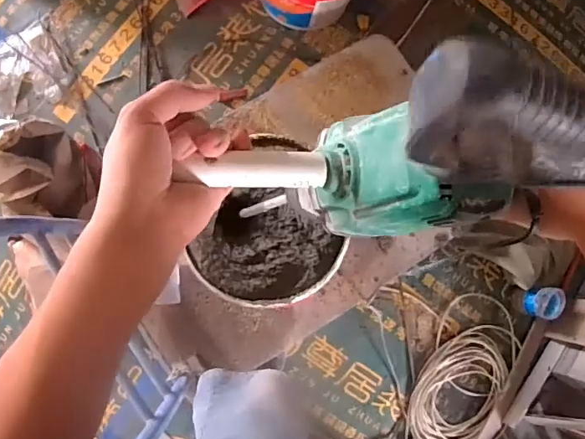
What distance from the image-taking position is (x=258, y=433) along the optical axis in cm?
63.4

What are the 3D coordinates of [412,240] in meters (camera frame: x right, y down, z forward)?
(0.308, 0.054, 1.299)

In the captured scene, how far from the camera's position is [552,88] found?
183mm

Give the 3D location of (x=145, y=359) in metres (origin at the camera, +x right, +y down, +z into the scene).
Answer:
(-0.302, 0.287, 1.004)

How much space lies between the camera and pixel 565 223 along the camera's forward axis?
348 millimetres

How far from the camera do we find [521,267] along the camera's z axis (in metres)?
1.326

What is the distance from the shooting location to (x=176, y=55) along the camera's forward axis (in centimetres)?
143.8

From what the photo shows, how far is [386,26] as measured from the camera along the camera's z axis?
4.701ft

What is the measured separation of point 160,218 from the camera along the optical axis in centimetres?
30.3

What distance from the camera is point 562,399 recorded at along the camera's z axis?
1555 mm

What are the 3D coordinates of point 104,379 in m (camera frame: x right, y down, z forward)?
(-0.124, 0.106, 0.315)

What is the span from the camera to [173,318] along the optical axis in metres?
1.209
